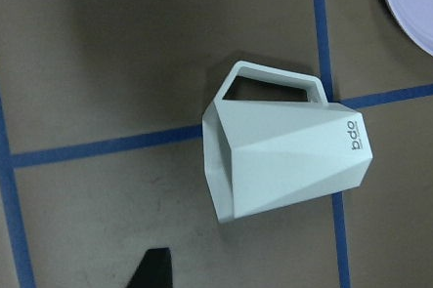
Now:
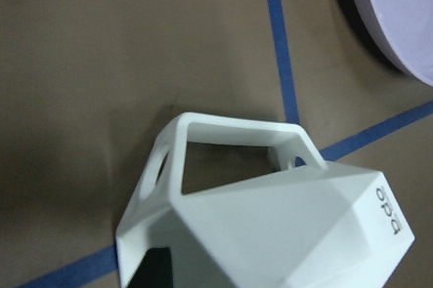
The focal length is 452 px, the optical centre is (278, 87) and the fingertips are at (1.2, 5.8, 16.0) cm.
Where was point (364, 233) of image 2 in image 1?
[324, 141]
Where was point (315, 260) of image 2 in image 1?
[277, 141]
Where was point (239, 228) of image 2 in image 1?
[240, 118]
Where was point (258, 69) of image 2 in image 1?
[301, 41]
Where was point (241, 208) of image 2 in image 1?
[246, 110]
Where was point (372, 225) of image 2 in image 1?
[334, 138]
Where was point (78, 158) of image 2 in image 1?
[188, 78]
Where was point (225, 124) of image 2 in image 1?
[265, 70]
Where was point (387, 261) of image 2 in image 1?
[338, 160]
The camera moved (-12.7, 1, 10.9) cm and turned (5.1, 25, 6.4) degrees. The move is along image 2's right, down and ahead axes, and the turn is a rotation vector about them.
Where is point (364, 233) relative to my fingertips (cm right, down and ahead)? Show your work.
In image 1: (324, 141)
Lens distortion: small
Without the rotation = (324, 141) rotated by (-5.1, -25, -6.4) degrees = (129, 193)
Shift in x = 129 - 364 = -235 px
Pixels from centre = 129 - 278 = -149 px
Depth = (focal length * move right - pixels from centre * move ahead) / shift = (452 * (-12.7) - (-149) * 10.9) / (-235) = (-5740.4 - (-1624.1)) / (-235) = -4116.3 / (-235) = 17.5 cm
Right of the camera = (x - centre x) * depth / focal length = (364 - 278) * 17.5 / 452 = 3.3 cm
Down from the camera = (y - centre y) * depth / focal length = (233 - 87) * 17.5 / 452 = 5.7 cm
From the fingertips = (right, down, depth) - fingertips = (3.3, 5.7, 17.5) - (1.2, 5.8, 16.0) = (2.1, -0.1, 1.5) cm
Would closing now pinch that exact spot? maybe
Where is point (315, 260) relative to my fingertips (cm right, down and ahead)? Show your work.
In image 1: (277, 141)
Lens distortion: small
Without the rotation = (277, 141) rotated by (-5.1, -25, -6.4) degrees = (74, 202)
Shift in x = 74 - 315 = -241 px
Pixels from centre = 74 - 278 = -204 px
Depth = (focal length * move right - pixels from centre * move ahead) / shift = (452 * (-12.7) - (-204) * 10.9) / (-241) = (-5740.4 - (-2223.6)) / (-241) = -3516.8 / (-241) = 14.6 cm
Right of the camera = (x - centre x) * depth / focal length = (315 - 278) * 14.6 / 452 = 1.2 cm
Down from the camera = (y - centre y) * depth / focal length = (260 - 87) * 14.6 / 452 = 5.6 cm
From the fingertips = (right, down, depth) - fingertips = (1.2, 5.6, 14.6) - (1.2, 5.8, 16.0) = (0.0, -0.2, -1.4) cm
Would closing now pinch that exact spot? yes
